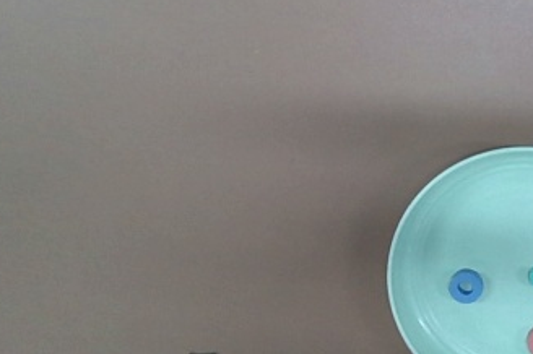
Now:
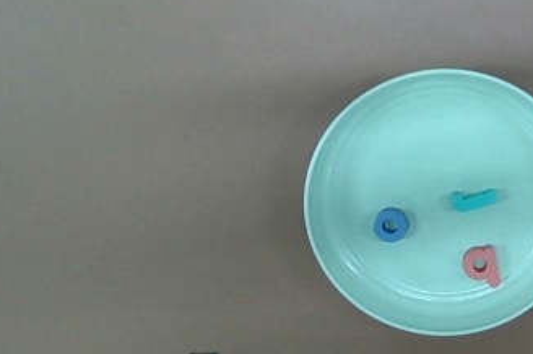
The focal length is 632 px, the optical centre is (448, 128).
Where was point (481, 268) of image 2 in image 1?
out of view
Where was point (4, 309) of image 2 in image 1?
[89, 285]
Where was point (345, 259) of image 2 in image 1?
[415, 309]
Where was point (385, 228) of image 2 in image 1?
[460, 288]
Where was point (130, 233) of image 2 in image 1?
[220, 239]
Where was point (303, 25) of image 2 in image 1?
[424, 80]
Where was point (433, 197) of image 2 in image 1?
[512, 268]
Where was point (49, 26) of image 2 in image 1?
[195, 37]
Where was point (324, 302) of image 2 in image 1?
[384, 346]
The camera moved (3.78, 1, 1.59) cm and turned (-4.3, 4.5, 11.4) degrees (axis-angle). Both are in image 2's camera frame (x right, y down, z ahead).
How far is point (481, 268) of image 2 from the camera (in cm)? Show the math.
Same point in image 1: out of view, so can't triangulate
Depth by eye ≈ 47.2 cm
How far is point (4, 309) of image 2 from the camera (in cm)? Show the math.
Same point in image 1: (89, 285)
Lens distortion: too large to triangulate
Depth by eye ≈ 48.1 cm
